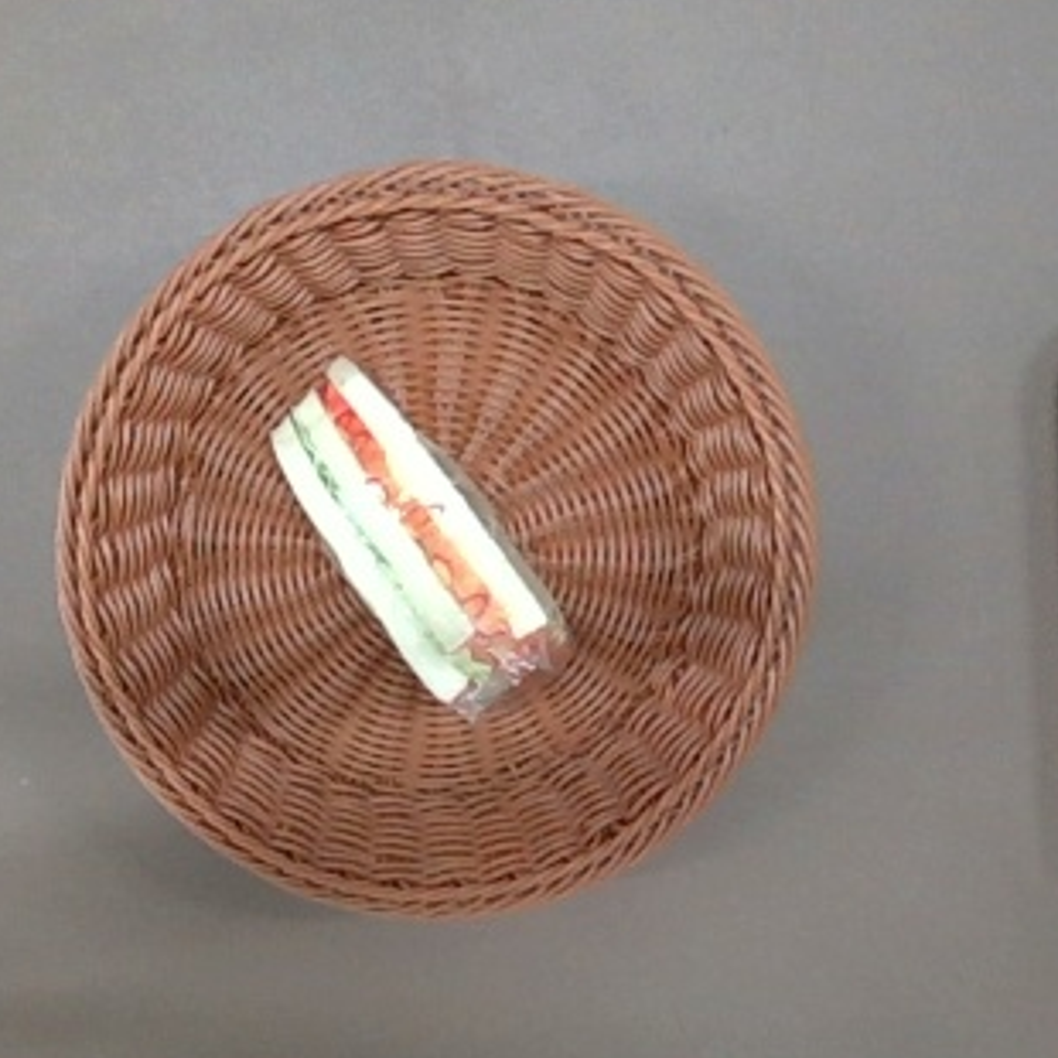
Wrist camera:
The depth of the basket is 53.1cm.
Width-wise, the basket comes in at 28.9cm.
